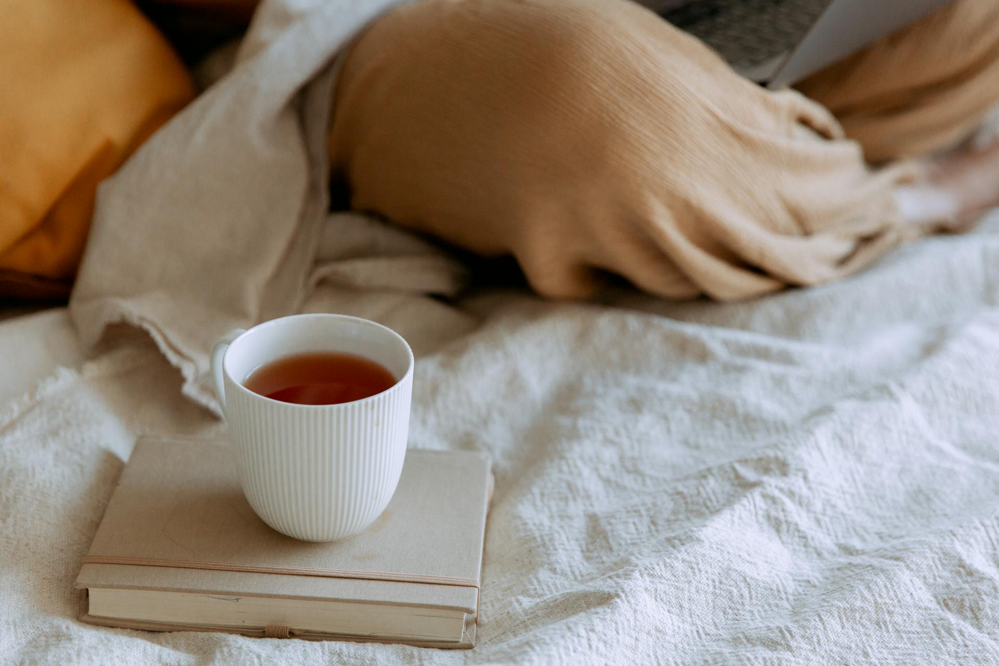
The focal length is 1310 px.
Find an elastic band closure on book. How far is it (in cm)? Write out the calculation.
Pixel: (287, 570)
Edge pixels: (83, 558), (478, 585)
Size in pixels = sqrt((478 - 83)^2 + (585 - 558)^2) = 396 px
Physical size ≈ 18.6 cm
Depth = focal length * physical size / size in pixels = 1310 * 18.6 / 396 = 61.5 cm
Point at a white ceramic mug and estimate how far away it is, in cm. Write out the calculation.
Pixel: (316, 438)
Edge pixels: (294, 317), (337, 538)
Size in pixels = sqrt((337 - 294)^2 + (538 - 317)^2) = 225 px
Physical size ≈ 10.4 cm
Depth = focal length * physical size / size in pixels = 1310 * 10.4 / 225 = 60.6 cm
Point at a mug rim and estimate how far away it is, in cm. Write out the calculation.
Pixel: (318, 317)
Edge pixels: (222, 358), (413, 358)
Size in pixels = 413 - 222 = 191 px
Physical size ≈ 9.2 cm
Depth = focal length * physical size / size in pixels = 1310 * 9.2 / 191 = 63.1 cm
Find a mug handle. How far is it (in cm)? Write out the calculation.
Pixel: (218, 363)
Edge pixels: (222, 410), (227, 333)
Size in pixels = sqrt((227 - 222)^2 + (410 - 333)^2) = 77 px
Physical size ≈ 3.7 cm
Depth = focal length * physical size / size in pixels = 1310 * 3.7 / 77 = 62.9 cm
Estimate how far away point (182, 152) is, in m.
0.792
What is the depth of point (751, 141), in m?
0.825
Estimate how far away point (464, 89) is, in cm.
80.5
